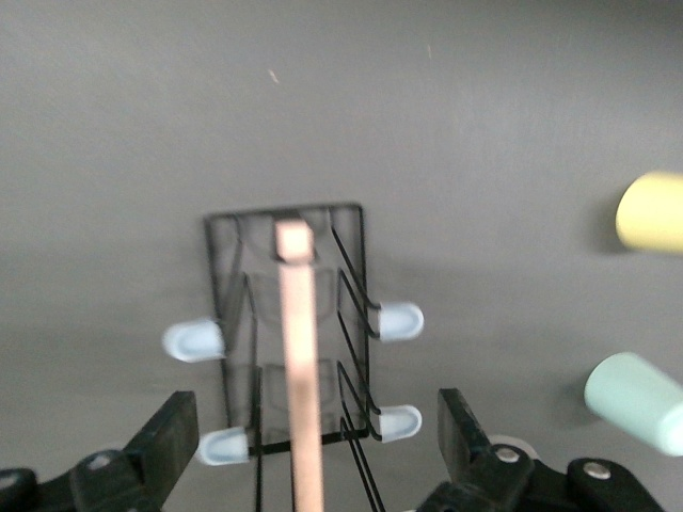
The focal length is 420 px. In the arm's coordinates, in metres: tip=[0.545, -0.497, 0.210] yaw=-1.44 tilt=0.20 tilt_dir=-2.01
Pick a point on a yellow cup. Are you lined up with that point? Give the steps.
Yellow cup: pixel (651, 207)
Going straight down, the gripper lands at: (304, 342)
Error right in the image ≈ 0.325 m
Error up in the image ≈ 0.063 m
Image right, in the arm's axes = (cos(yaw), sin(yaw)) = (cos(-1.44), sin(-1.44)) = (0.130, -0.991)
Image up, in the arm's axes = (-sin(yaw), cos(yaw)) = (0.991, 0.130)
Move = error right · image right + error up · image up = 0.325 · (0.130, -0.991) + 0.063 · (0.991, 0.130) = (0.105, -0.314) m
Target = tip + move = (0.545, -0.497) + (0.105, -0.314) = (0.650, -0.811) m
Distance to move = √(0.105² + (-0.314)²) = 0.331 m
Lined up (within 0.02 m)? 0.331 ≥ 0.02, so no
